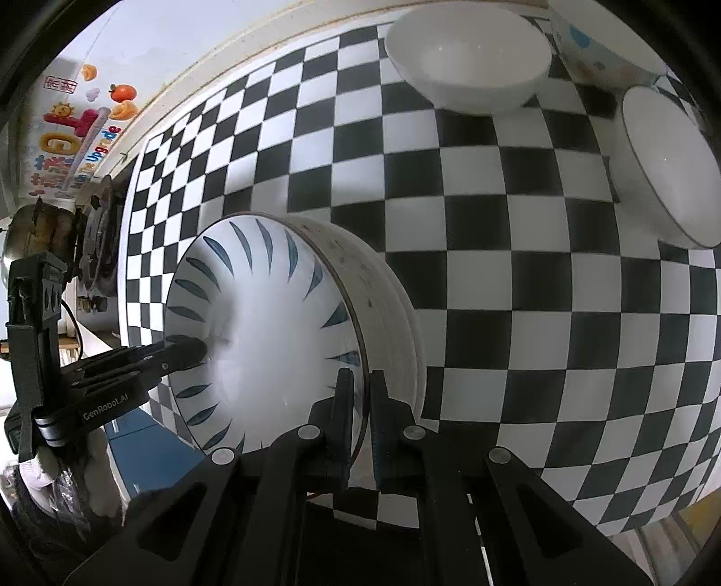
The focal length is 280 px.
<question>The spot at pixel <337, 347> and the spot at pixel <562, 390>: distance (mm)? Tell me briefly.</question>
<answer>Around 151 mm.</answer>
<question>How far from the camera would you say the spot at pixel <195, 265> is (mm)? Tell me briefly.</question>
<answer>The camera is 161 mm from the spot at pixel <195, 265>.</answer>
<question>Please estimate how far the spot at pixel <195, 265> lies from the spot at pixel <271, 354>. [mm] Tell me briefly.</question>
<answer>approx 80 mm</answer>
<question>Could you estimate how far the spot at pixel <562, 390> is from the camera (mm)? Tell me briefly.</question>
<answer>Somewhere near 146 mm.</answer>
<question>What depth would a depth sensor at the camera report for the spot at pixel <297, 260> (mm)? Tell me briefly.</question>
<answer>142 mm from the camera.</answer>
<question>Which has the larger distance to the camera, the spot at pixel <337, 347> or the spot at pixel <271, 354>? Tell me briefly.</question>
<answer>I think the spot at pixel <271, 354>.</answer>
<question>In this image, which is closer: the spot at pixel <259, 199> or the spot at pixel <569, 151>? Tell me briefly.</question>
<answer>The spot at pixel <569, 151> is nearer the lens.</answer>
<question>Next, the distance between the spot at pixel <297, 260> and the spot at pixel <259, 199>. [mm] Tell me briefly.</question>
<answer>Straight line: 128 mm.</answer>
